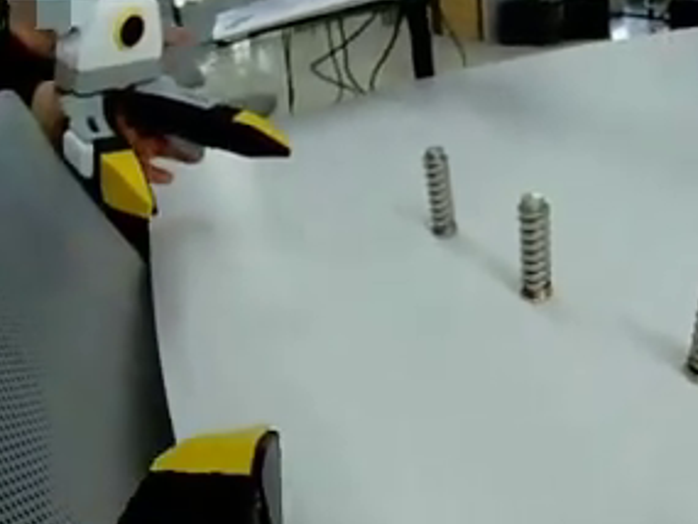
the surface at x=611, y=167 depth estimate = 373 mm
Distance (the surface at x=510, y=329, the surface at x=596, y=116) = 350 mm
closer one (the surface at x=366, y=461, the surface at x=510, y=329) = the surface at x=366, y=461
